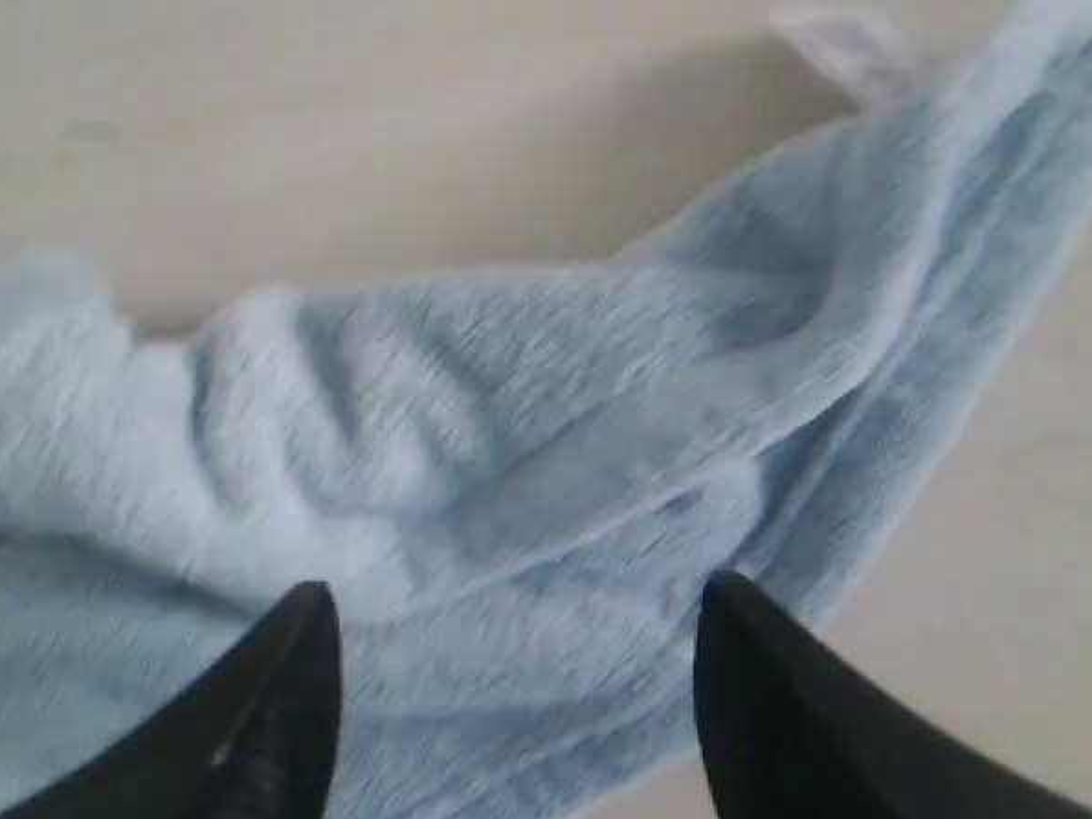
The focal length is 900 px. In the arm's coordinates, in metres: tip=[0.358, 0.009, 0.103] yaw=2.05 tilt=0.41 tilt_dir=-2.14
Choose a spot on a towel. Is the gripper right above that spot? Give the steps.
Towel: at (516, 458)
Going straight down, the gripper lands at: (585, 544)
Offset right in the picture ≈ -0.016 m
Offset up in the picture ≈ 0.019 m
Picture right, in the arm's axes = (cos(yaw), sin(yaw)) = (cos(2.05), sin(2.05)) = (-0.461, 0.887)
Picture up, in the arm's axes = (-sin(yaw), cos(yaw)) = (-0.887, -0.461)
Move = offset right · picture right + offset up · picture up = -0.016 · (-0.461, 0.887) + 0.019 · (-0.887, -0.461) = (-0.009, -0.023) m
New position = tip + move = (0.358, 0.009) + (-0.009, -0.023) = (0.349, -0.014) m
Distance to move = √((-0.009)² + (-0.023)²) = 0.025 m
Lined up (within 0.02 m)? 0.025 ≥ 0.02, so no
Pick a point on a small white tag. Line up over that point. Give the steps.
Small white tag: at (856, 46)
Going straight down, the gripper lands at: (585, 544)
Offset right in the picture ≈ 0.057 m
Offset up in the picture ≈ 0.115 m
Picture right, in the arm's axes = (cos(yaw), sin(yaw)) = (cos(2.05), sin(2.05)) = (-0.461, 0.887)
Picture up, in the arm's axes = (-sin(yaw), cos(yaw)) = (-0.887, -0.461)
Move = offset right · picture right + offset up · picture up = 0.057 · (-0.461, 0.887) + 0.115 · (-0.887, -0.461) = (-0.128, -0.002) m
New position = tip + move = (0.358, 0.009) + (-0.128, -0.002) = (0.230, 0.007) m
Distance to move = √((-0.128)² + (-0.002)²) = 0.128 m
Lined up before the move (within 0.02 m)? 0.128 ≥ 0.02, so no
